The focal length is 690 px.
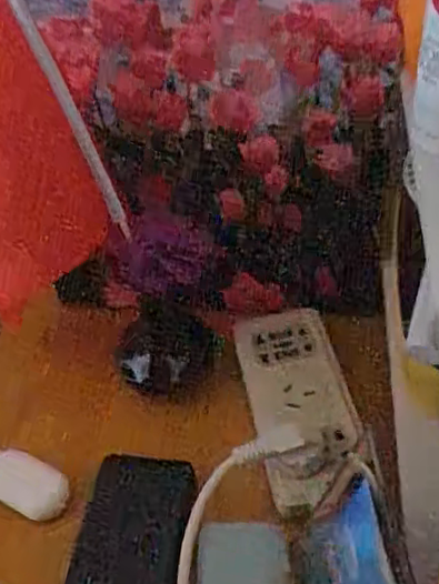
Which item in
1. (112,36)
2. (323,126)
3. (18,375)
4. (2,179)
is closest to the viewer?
(112,36)

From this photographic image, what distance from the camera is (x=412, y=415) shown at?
1.575 ft

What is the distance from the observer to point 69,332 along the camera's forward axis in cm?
73.3

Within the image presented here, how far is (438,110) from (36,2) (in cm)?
28.2

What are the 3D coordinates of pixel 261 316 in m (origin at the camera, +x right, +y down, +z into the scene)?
(0.038, 0.022, 0.623)

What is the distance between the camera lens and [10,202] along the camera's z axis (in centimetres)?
62.3

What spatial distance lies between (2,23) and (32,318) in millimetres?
356

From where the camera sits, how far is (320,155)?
0.53 m

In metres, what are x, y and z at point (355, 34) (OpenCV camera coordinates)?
(0.112, -0.212, 0.562)

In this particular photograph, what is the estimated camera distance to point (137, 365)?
591mm

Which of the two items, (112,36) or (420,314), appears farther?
(420,314)

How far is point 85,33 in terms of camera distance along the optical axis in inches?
18.76

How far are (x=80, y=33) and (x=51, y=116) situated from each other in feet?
0.20

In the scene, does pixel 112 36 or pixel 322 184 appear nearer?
pixel 112 36

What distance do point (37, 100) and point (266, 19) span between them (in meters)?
0.17

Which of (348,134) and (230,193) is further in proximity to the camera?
(230,193)

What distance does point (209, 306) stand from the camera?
2.149 feet

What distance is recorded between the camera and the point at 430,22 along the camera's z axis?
36.9 cm

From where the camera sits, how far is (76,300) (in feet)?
2.28

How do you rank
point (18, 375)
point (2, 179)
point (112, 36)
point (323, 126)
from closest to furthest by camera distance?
point (112, 36) < point (323, 126) < point (2, 179) < point (18, 375)

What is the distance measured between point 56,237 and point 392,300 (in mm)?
303

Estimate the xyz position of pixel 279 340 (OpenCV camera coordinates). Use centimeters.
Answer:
(5.1, 4.1, 59.4)

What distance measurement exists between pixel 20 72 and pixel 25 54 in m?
0.02
